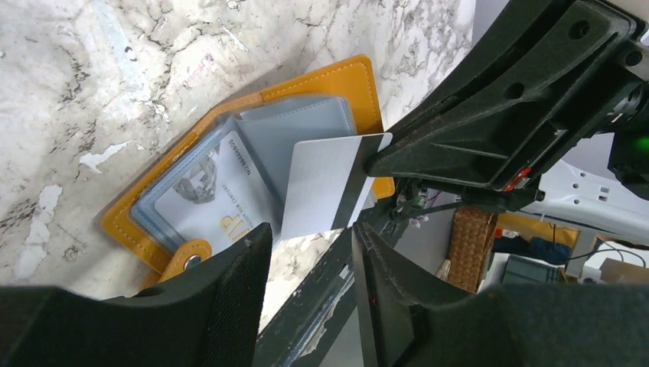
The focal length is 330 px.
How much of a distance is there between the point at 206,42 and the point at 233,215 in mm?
89

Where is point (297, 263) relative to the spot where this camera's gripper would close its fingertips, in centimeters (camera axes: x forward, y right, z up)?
(12.6, -1.8, -4.4)

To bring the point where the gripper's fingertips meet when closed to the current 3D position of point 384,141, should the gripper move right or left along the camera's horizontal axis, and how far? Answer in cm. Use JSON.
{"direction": "right", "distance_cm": 3.7}

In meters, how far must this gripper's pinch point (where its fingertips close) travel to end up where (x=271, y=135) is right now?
0.055

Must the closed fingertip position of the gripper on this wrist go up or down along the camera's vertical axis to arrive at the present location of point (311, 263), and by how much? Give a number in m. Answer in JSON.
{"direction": "down", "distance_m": 0.049}

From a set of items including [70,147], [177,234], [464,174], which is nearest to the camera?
[70,147]

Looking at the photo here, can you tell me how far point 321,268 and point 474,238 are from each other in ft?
2.038

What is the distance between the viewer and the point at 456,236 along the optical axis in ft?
2.738

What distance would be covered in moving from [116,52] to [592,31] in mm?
194

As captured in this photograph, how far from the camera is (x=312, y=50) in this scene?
227 mm

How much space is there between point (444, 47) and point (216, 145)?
0.419m

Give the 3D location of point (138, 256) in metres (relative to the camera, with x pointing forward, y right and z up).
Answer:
(0.148, -0.085, -0.031)

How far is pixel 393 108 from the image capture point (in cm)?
36.7

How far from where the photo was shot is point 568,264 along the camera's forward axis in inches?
31.05

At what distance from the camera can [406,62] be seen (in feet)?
1.203

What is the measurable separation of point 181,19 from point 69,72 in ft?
0.171

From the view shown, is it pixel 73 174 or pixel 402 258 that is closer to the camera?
pixel 402 258

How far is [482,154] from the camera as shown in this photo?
7.33 inches

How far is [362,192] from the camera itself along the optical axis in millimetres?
205

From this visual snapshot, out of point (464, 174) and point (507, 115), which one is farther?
point (464, 174)

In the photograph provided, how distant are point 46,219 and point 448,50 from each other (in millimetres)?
515

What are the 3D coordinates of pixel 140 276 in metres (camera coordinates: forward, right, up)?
(0.158, -0.090, -0.043)

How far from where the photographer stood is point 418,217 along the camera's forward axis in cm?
54.1

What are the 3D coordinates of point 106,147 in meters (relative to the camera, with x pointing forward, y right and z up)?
(0.133, -0.089, 0.016)

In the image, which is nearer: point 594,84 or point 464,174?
point 594,84

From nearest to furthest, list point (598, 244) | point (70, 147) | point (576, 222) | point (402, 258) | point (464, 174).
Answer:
point (402, 258)
point (70, 147)
point (464, 174)
point (576, 222)
point (598, 244)

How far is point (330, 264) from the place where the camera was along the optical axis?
327 mm
